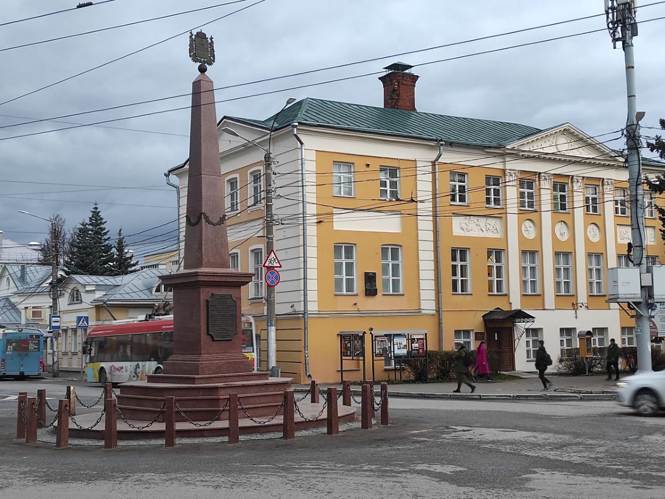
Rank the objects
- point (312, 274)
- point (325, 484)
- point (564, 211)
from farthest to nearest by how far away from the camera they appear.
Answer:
point (564, 211)
point (312, 274)
point (325, 484)

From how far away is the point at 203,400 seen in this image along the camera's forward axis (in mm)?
15257

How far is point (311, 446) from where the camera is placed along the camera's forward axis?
1334 centimetres

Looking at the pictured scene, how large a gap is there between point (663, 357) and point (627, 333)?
773cm

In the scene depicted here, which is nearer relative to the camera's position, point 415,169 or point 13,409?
point 13,409

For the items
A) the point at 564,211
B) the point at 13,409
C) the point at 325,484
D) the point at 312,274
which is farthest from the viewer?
the point at 564,211

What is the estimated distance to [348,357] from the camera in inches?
1257

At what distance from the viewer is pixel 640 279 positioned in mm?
23441

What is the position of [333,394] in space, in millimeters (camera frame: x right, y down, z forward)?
(10, 2670, 14922)

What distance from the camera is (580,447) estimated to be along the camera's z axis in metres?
12.8

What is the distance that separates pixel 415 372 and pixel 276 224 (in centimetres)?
794

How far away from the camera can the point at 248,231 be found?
36155 mm

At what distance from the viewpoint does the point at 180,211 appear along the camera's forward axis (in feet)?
138

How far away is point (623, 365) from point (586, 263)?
5.49m

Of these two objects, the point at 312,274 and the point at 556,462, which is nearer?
the point at 556,462

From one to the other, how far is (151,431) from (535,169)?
28.2 m

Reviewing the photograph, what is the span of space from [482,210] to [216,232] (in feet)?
72.0

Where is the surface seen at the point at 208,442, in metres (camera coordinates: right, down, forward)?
(-2.15, 3.33, 13.98)

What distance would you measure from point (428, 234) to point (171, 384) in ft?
68.8

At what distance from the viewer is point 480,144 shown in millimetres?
36721

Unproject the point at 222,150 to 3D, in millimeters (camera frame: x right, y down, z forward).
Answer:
(-5114, -4611, 37592)

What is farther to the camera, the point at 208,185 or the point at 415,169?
the point at 415,169

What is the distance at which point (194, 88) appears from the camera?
1778cm
